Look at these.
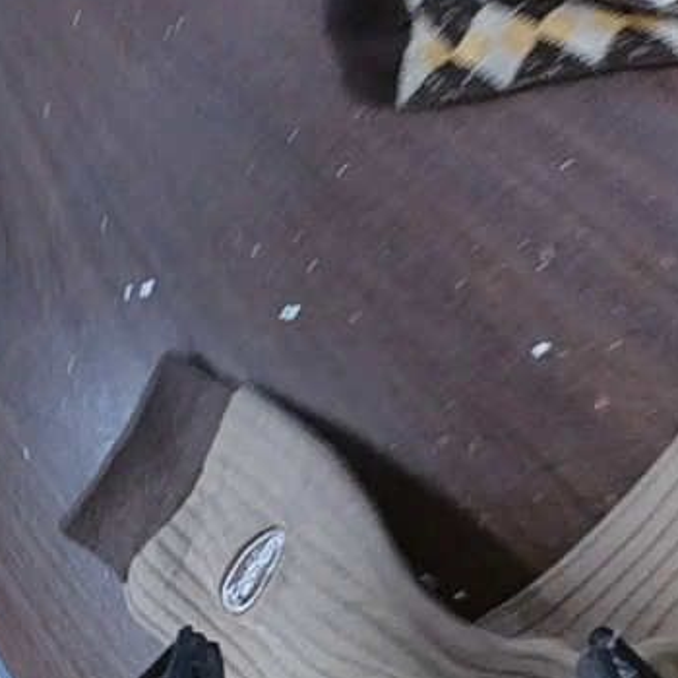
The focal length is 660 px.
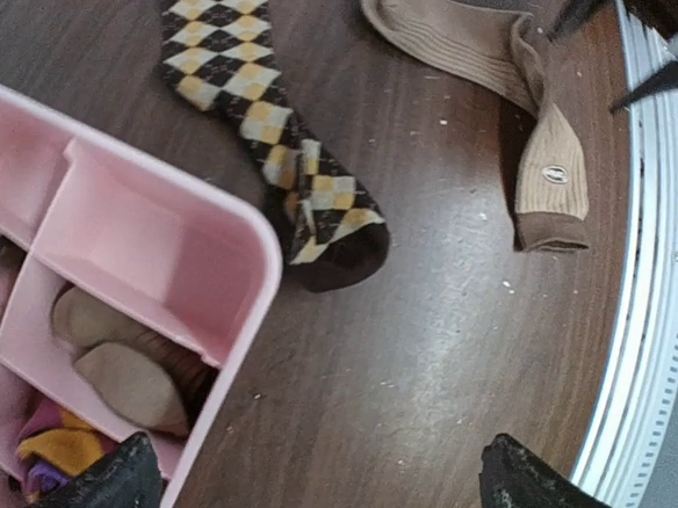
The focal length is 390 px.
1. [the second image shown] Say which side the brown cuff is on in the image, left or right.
Right
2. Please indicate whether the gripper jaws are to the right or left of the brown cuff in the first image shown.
Right
